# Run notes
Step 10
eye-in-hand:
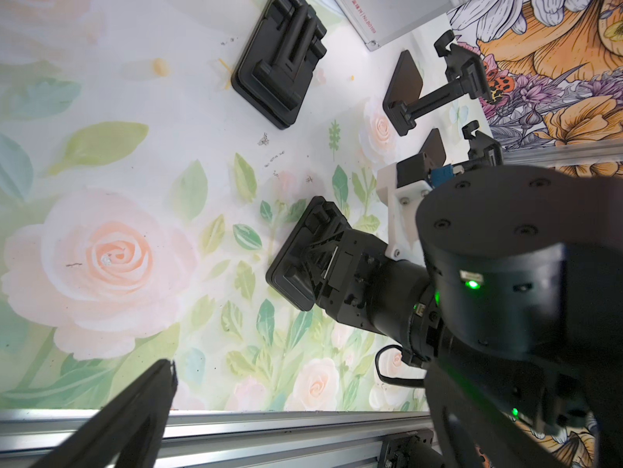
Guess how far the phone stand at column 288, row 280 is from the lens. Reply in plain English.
The depth is 27.8 cm.
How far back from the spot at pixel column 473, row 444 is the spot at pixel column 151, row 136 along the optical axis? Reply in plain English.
My estimate is 11.3 cm.
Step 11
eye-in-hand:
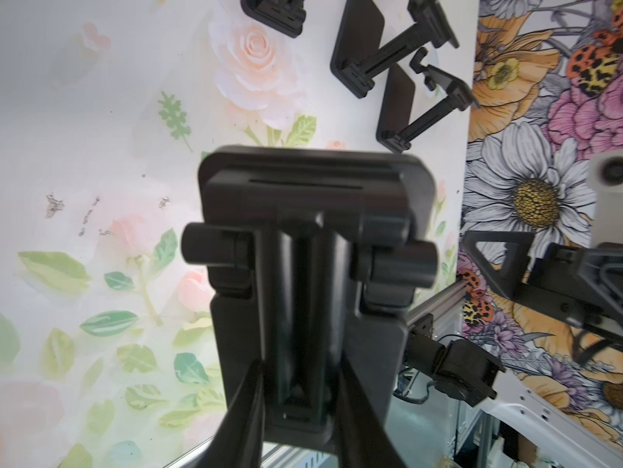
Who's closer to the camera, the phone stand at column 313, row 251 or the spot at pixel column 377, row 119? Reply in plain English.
the phone stand at column 313, row 251
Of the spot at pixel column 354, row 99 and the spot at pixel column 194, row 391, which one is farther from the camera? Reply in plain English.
The spot at pixel column 354, row 99 lies farther out.
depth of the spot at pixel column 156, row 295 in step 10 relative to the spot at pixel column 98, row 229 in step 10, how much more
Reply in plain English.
Roughly 2.7 cm farther from the camera.
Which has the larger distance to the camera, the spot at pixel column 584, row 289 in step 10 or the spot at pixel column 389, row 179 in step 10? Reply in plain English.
The spot at pixel column 389, row 179 in step 10 is more distant.
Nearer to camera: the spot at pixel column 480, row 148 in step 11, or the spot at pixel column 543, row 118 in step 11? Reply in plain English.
Pretty sure it's the spot at pixel column 543, row 118 in step 11.
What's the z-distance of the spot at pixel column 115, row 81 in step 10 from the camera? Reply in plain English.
Estimated at 18.0 cm.
